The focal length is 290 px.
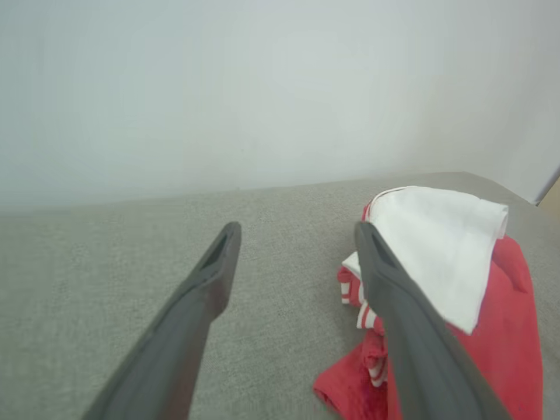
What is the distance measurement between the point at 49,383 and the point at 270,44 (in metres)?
0.461

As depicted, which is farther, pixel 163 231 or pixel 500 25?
pixel 500 25

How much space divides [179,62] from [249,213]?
0.240 m

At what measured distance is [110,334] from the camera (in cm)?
18.5

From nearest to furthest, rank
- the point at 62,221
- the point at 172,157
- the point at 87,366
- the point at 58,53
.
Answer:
the point at 87,366
the point at 62,221
the point at 58,53
the point at 172,157

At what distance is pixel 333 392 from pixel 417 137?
24.49 inches

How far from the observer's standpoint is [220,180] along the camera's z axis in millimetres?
515

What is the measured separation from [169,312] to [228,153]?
446 millimetres

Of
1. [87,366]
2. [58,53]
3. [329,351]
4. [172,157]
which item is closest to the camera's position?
[87,366]

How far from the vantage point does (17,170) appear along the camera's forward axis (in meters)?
0.386

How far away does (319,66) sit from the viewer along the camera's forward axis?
0.475m

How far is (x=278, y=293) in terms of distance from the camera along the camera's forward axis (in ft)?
0.779

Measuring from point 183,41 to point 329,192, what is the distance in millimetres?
290

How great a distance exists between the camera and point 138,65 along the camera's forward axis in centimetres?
38.2

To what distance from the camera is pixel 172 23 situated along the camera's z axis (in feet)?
1.226

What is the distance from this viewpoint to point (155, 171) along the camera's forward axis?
46.2cm

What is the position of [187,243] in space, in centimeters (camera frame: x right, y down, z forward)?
(-8.9, 3.3, 27.6)

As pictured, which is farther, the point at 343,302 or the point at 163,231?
the point at 163,231

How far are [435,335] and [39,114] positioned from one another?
1.589ft

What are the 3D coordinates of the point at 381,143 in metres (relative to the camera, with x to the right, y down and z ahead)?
(0.227, -0.147, 0.614)

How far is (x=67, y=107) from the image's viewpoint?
0.375m

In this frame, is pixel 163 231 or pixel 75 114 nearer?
pixel 163 231

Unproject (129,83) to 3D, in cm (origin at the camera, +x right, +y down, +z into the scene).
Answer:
(-20.2, -17.0, 38.9)
